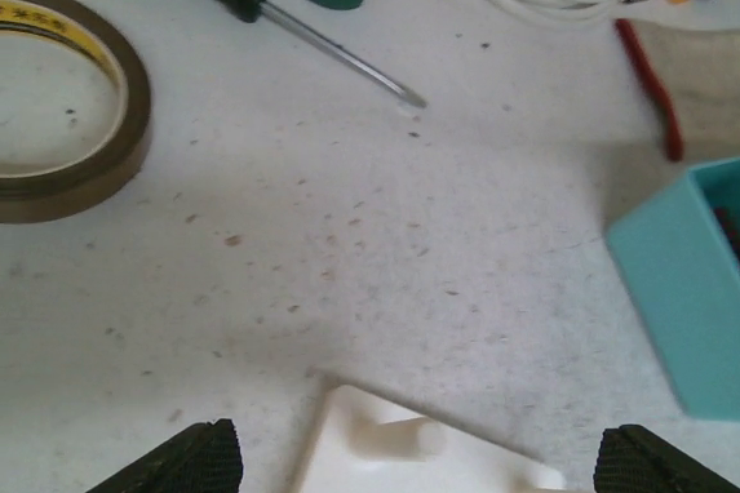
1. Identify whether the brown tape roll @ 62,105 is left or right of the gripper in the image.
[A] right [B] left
B
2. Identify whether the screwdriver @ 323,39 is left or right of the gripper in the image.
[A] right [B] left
B
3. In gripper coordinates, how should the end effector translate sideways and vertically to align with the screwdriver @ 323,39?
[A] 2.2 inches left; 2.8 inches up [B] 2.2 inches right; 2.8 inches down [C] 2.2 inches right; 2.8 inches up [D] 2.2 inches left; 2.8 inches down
A
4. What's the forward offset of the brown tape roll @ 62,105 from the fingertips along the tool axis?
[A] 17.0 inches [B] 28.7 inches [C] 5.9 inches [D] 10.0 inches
C
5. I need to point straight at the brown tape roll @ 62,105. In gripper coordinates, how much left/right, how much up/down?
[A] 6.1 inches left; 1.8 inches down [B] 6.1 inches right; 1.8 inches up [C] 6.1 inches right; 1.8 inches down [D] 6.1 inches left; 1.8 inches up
D
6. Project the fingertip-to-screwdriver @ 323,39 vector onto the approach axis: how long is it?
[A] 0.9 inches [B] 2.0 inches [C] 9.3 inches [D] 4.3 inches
C
